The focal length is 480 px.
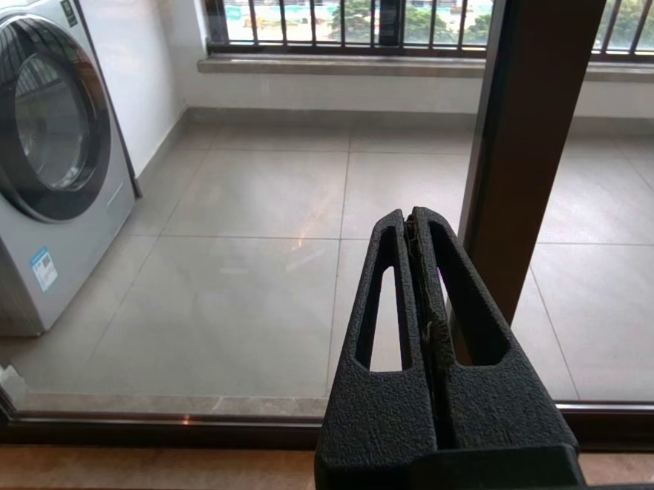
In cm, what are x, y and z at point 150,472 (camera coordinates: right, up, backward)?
(-36.2, -46.3, -100.9)

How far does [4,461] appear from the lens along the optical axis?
104.8 cm

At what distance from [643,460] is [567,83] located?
0.929 m

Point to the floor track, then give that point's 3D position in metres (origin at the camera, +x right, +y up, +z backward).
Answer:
[116,427], at (-0.457, -0.393, -1.074)

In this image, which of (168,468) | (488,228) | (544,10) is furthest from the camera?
(168,468)

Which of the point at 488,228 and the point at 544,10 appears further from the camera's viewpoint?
the point at 488,228

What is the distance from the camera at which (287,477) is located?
0.980 meters

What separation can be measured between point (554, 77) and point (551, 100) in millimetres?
26

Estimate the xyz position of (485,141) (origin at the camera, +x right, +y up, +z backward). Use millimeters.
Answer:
(185, 124, -557)

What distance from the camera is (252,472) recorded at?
99.7cm

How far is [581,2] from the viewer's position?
1.440ft

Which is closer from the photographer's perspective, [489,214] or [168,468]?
[489,214]

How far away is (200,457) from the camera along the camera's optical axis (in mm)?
1031

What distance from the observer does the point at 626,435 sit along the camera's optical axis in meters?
0.988

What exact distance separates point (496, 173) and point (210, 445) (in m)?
0.844

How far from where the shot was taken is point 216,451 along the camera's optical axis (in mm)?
1041

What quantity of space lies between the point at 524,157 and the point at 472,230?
124mm

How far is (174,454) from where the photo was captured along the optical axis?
3.417ft
